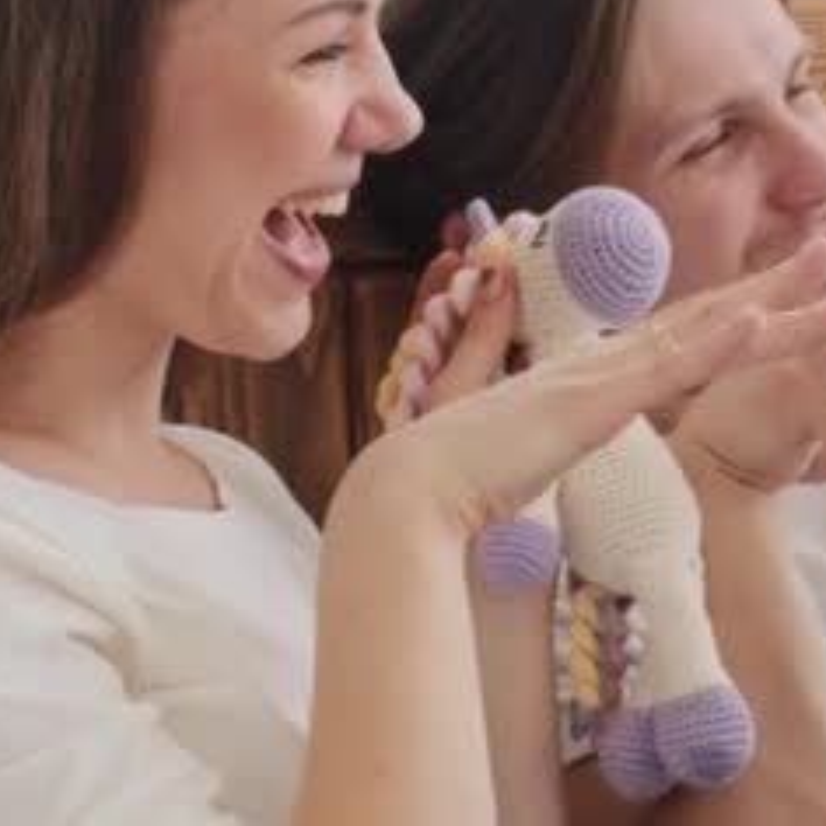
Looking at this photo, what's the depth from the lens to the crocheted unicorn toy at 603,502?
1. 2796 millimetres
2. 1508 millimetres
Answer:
2
